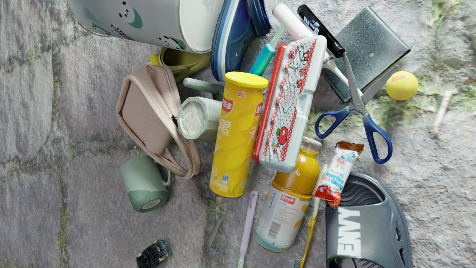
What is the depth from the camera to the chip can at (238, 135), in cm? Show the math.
Edge pixels: (247, 72), (229, 198)
Actual size parallel to the image plane ≈ 22.0 cm
Apparent size = √((247 − 229)² + (198 − 72)²) = 127 px
Focal length ≈ 340 px
Distance = focal length × actual size / apparent size = 340 × 22.0 / 127 = 58.9 cm
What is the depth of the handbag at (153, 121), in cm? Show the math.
Edge pixels: (146, 64), (184, 178)
Actual size parallel to the image plane ≈ 25.0 cm
Apparent size = √((184 − 146)² + (178 − 64)²) = 120 px
Distance = focal length × actual size / apparent size = 340 × 25.0 / 120 = 70.8 cm
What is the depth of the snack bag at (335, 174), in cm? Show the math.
Edge pixels: (361, 144), (332, 207)
Actual size parallel to the image plane ≈ 10.2 cm
Apparent size = √((361 − 332)² + (207 − 144)²) = 69 px
Distance = focal length × actual size / apparent size = 340 × 10.2 / 69 = 50.3 cm
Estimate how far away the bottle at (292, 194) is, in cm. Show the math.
Edge pixels: (311, 138), (267, 250)
Actual size parallel to the image plane ≈ 19.4 cm
Apparent size = √((311 − 267)² + (250 − 138)²) = 120 px
Distance = focal length × actual size / apparent size = 340 × 19.4 / 120 = 55.0 cm
